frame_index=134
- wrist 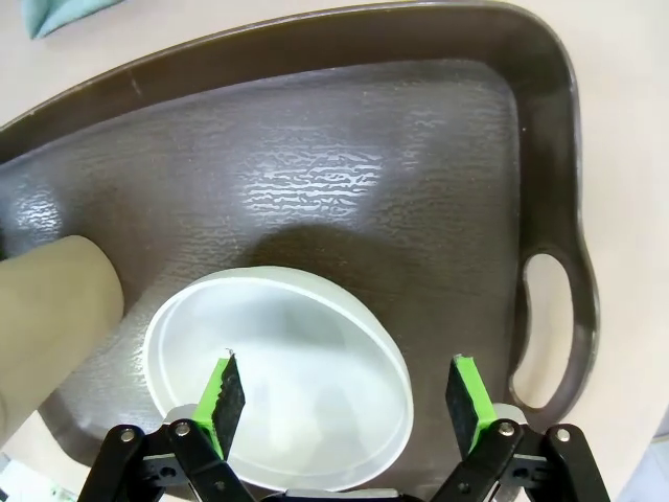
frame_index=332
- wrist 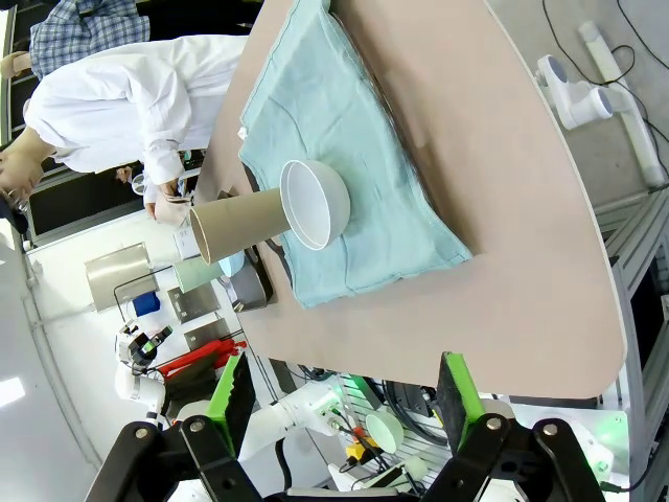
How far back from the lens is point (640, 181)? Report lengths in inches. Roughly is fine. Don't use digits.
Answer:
thirty-two inches
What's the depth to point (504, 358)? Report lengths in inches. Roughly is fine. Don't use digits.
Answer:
fourteen inches
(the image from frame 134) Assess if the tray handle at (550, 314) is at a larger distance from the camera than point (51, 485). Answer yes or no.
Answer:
no
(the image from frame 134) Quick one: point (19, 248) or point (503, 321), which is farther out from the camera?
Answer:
point (19, 248)
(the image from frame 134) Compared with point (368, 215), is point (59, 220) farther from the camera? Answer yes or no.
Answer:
yes
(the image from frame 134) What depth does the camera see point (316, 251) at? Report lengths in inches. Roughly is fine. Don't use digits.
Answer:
seven inches
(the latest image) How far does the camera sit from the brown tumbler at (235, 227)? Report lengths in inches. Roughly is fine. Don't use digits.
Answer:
twenty inches
